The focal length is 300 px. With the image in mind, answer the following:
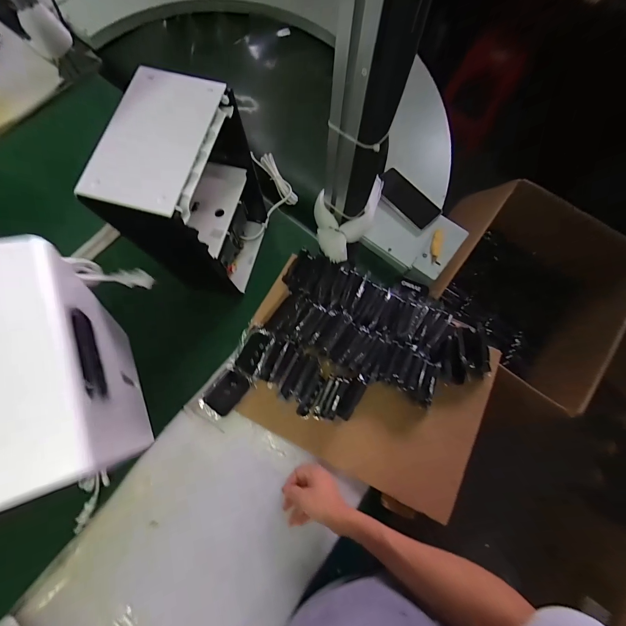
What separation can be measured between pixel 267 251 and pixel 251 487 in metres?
0.504

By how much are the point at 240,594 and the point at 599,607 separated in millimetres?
1222

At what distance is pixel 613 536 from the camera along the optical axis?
0.944 metres

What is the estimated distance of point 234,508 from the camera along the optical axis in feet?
1.939

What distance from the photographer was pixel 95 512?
0.576 m

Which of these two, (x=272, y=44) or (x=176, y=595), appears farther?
(x=272, y=44)

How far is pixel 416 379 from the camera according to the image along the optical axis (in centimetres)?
57.1

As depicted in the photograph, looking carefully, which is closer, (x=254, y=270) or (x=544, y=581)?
(x=254, y=270)

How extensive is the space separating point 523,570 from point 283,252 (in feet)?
4.785

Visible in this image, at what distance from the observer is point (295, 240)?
2.338 feet

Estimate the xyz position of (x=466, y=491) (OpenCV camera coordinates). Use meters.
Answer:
(0.636, 0.739, 1.258)

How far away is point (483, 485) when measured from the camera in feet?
3.949

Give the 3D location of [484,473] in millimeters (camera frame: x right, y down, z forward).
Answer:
(673, 630, 1196)

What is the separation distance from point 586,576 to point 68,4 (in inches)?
91.73

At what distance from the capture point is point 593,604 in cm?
99.4

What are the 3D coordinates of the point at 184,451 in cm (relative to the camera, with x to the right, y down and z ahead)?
(-25.5, 27.5, 60.3)

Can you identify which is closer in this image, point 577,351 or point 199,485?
point 199,485

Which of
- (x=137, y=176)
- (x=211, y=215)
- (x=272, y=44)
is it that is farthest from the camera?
(x=272, y=44)

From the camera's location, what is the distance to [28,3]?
0.683m

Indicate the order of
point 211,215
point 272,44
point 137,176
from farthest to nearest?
point 272,44, point 211,215, point 137,176

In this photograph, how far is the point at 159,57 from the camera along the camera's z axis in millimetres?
912

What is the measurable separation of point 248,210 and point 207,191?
145 mm

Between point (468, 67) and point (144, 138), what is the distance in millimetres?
1514
